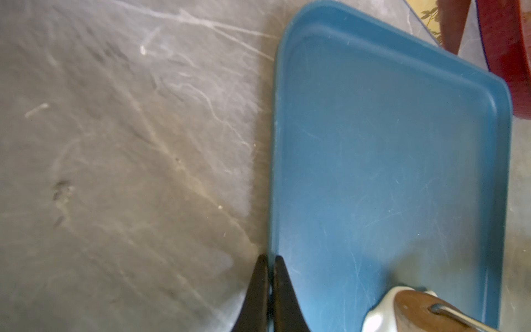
(1) For a straight-on approach to the blue tray @ (391, 121), what lateral and vertical repositioning does the gripper need first (centimetres)? Just the number. Positive means right and down.
Solution: [8.7, -5.2]
(2) Would the blue tray @ (391, 121) remain out ahead of the end effector after it moves 12 centimeters forward?
Solution: no
